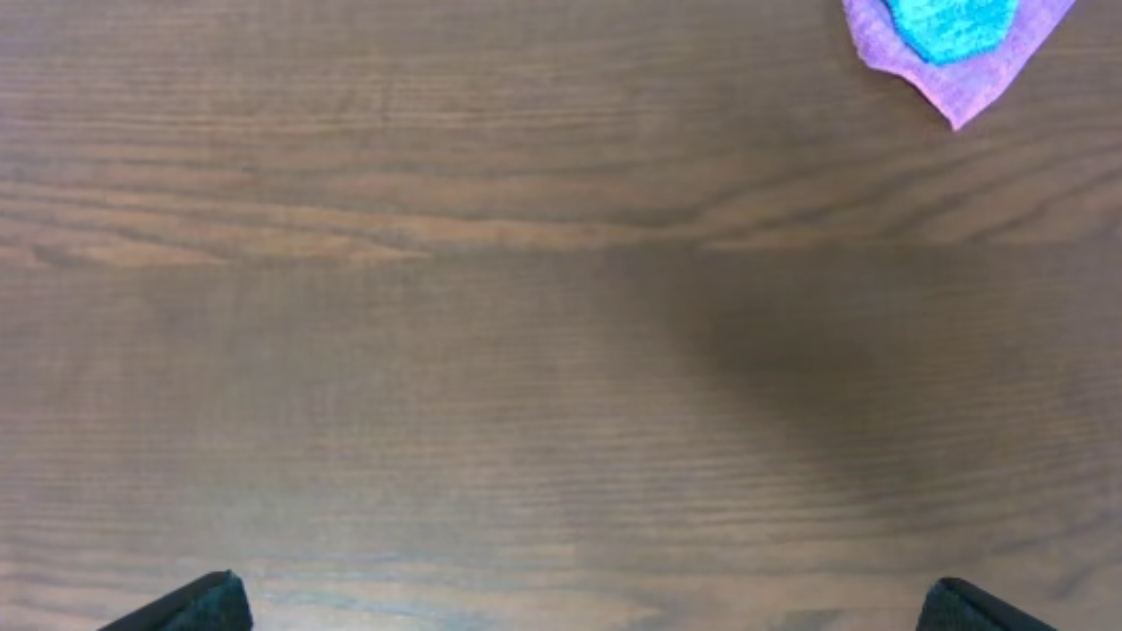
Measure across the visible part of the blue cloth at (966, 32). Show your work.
Physical size ≈ 6.2 cm
Endpoints: (899, 32), (1006, 32)
Size in the image = 1006 − 899 = 107 px
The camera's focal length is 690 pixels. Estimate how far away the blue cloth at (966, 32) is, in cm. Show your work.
Distance = focal length × physical size / size in the image = 690 × 6.2 / 107 = 40.0 cm
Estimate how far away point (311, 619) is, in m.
0.309
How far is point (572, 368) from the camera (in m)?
0.342
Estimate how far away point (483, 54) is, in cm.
39.3
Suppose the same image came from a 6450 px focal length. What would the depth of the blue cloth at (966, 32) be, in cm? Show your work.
Distance = focal length × physical size / size in the image = 6450 × 6.2 / 107 = 373.7 cm
